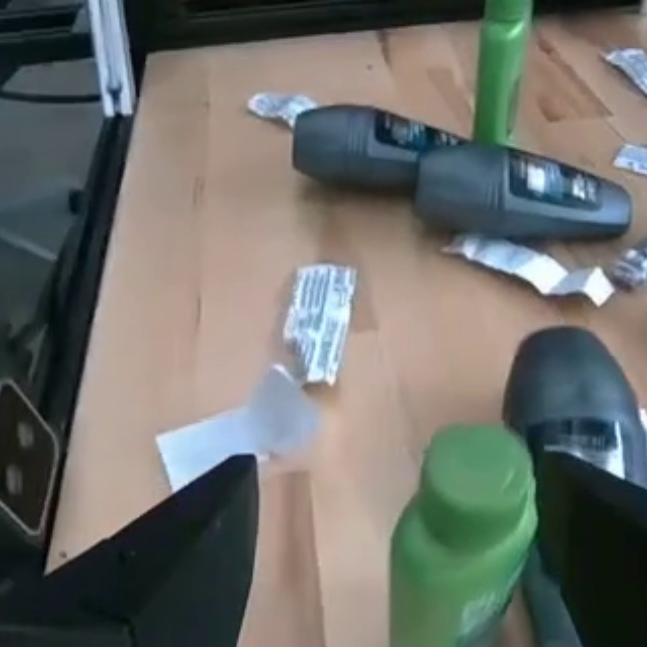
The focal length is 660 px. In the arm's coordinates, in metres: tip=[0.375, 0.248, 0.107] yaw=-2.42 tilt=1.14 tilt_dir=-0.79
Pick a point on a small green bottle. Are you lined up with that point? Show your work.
Small green bottle: pixel (498, 94)
Going straight down, the gripper lands at: (420, 602)
Offset right in the picture ≈ 0.062 m
Offset up in the picture ≈ 0.285 m
Picture right, in the arm's axes = (cos(yaw), sin(yaw)) = (cos(-2.42), sin(-2.42)) = (-0.751, -0.661)
Picture up, in the arm's axes = (-sin(yaw), cos(yaw)) = (0.661, -0.751)
Move = offset right × picture right + offset up × picture up = 0.062 × (-0.751, -0.661) + 0.285 × (0.661, -0.751) = (0.142, -0.255) m
Goal = tip + move = (0.375, 0.248) + (0.142, -0.255) = (0.517, -0.007) m
Distance to move = √(0.142² + (-0.255)²) = 0.292 m
Lined up (within 0.02 m)? 0.292 ≥ 0.02, so no
